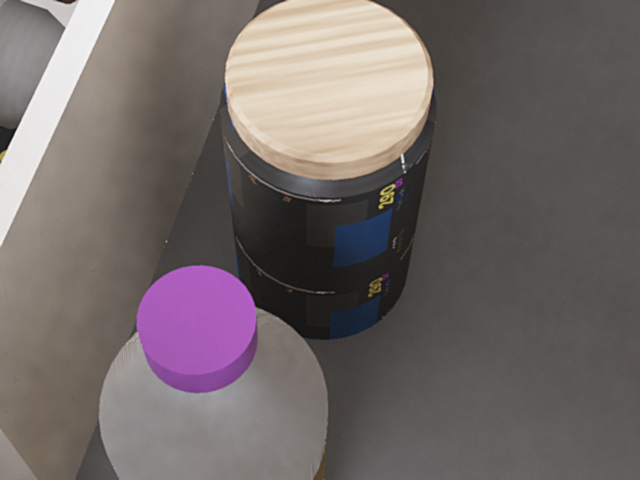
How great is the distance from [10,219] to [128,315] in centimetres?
16.0

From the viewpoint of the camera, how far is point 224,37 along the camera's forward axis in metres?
0.543

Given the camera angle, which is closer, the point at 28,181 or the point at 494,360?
the point at 28,181

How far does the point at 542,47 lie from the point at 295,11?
0.222 metres

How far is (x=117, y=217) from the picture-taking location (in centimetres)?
44.4

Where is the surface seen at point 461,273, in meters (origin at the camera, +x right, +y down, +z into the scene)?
(0.066, 0.016, 0.524)

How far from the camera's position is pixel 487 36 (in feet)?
1.933

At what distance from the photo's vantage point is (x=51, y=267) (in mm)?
384

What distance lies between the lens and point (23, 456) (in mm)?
403

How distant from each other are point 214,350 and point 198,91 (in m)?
0.260

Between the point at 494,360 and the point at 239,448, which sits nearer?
the point at 239,448

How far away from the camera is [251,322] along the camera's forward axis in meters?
0.284

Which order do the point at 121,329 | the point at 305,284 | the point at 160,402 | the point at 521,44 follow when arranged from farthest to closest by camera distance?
the point at 521,44
the point at 121,329
the point at 305,284
the point at 160,402

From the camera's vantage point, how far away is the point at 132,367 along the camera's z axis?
1.045 ft

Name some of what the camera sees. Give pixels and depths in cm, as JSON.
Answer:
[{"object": "jar", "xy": [326, 160], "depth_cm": 37.6}]

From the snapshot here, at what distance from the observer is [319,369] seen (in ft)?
1.129

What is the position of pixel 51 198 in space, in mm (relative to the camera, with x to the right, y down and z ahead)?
(-87, -14, 368)

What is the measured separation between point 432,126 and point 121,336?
175 mm
